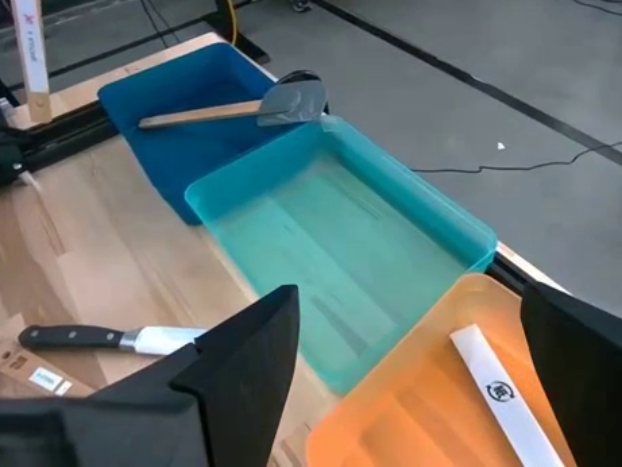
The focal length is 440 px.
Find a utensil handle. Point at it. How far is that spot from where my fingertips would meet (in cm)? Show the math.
Where the fingertips would meet: pixel (419, 300), depth ~ 10.9 cm
Utensil handle: pixel (39, 338), depth ~ 39.0 cm
Ahead = object depth - fingertip depth = 39.0 - 10.9 = 28.1 cm
Right of the fingertips ~ -31.5 cm
Down from the fingertips ~ 8.3 cm
Distance = sqrt(ahead**2 + right**2 + down**2) = sqrt(28.1**2 + (-31.5)**2 + 8.3**2) = 43.0 cm
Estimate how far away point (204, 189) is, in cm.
44.3
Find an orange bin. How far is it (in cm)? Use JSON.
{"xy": [412, 420], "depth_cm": 33.9}
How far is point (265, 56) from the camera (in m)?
2.409
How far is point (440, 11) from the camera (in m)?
2.625
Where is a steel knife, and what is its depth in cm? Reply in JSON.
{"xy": [157, 340], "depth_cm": 38.7}
